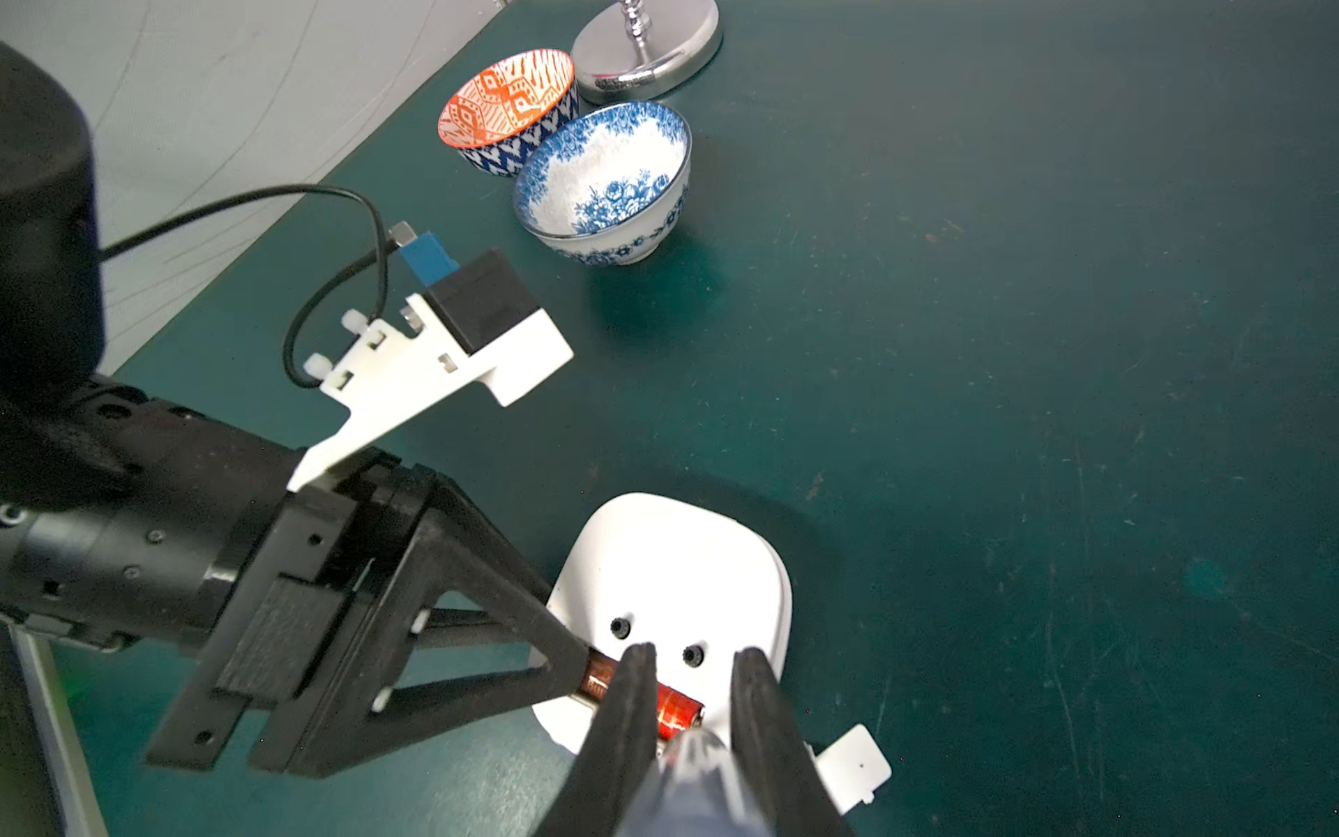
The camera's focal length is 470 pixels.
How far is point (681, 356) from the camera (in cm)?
28.6
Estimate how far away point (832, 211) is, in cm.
31.6
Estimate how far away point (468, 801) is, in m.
0.198
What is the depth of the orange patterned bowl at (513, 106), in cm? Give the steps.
Actual size ≈ 12.2 cm
Opposite edges: (462, 156), (568, 55)
Size in the image = √((568 - 462)² + (156 - 55)²) = 146 px
Distance from the camera = focal length × actual size / size in the image = 470 × 12.2 / 146 = 39.3 cm
